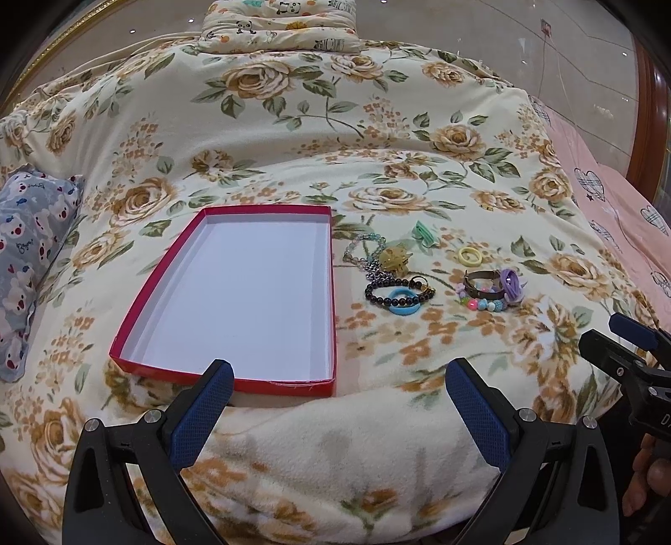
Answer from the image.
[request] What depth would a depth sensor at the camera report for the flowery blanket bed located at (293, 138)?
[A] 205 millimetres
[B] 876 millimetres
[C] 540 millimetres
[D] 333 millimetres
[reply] C
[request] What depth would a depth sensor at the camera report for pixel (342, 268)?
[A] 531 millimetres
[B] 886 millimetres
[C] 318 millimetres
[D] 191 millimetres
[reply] C
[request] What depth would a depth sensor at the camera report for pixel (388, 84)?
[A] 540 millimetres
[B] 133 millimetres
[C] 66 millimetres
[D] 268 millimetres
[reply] A
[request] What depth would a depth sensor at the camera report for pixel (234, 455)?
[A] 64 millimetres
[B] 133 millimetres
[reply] B
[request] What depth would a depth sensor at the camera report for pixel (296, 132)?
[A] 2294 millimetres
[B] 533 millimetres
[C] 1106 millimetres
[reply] B
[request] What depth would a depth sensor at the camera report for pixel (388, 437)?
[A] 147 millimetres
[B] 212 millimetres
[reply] A
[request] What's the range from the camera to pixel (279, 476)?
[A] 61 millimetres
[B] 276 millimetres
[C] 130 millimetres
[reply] C
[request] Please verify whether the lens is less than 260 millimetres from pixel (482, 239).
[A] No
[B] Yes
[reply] A
